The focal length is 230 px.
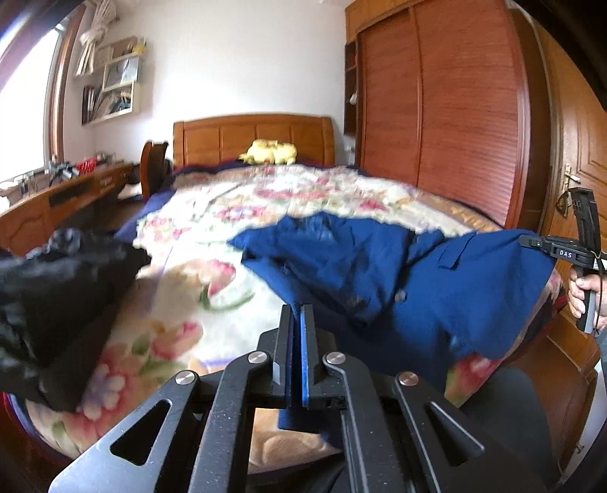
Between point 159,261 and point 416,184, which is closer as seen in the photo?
point 159,261

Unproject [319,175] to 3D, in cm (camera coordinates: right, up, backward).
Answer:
(15.6, 56.4, -158.7)

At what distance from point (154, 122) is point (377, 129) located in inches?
72.57

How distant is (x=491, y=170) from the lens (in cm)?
72.1

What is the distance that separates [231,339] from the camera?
11.34 inches

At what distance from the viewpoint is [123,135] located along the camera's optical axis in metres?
1.453

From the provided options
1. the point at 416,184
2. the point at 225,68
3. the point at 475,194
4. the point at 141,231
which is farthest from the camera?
the point at 225,68

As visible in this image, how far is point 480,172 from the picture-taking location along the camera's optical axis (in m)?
0.780

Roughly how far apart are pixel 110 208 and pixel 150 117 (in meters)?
0.925

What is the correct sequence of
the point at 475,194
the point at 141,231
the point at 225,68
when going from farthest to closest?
the point at 225,68 → the point at 475,194 → the point at 141,231

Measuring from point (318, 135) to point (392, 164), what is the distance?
2.692 ft

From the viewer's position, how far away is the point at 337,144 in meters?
2.073

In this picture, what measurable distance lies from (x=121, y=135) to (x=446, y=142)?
2450 mm

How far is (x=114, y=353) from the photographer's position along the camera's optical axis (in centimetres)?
23.6

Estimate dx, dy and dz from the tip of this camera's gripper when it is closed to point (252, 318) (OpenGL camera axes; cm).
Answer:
(-6.9, -6.2, -21.3)

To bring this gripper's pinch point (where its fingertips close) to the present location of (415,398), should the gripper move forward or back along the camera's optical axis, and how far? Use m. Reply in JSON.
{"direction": "back", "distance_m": 0.074}

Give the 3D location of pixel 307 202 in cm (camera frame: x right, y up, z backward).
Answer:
(4.1, 21.6, -94.3)

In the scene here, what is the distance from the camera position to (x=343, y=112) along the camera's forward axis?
6.417 feet

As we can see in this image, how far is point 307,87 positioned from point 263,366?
7.608 feet

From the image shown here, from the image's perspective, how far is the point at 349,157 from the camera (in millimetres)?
2148

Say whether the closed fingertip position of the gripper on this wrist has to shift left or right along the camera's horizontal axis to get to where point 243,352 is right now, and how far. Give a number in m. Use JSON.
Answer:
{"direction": "left", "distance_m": 0.065}

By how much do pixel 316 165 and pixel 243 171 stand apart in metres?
0.626

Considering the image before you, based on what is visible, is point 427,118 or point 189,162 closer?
point 427,118

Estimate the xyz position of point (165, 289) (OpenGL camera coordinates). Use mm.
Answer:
(-252, -65, -395)

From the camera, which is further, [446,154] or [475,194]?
[446,154]

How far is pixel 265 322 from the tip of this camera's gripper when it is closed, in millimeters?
221

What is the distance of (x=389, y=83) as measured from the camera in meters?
1.220
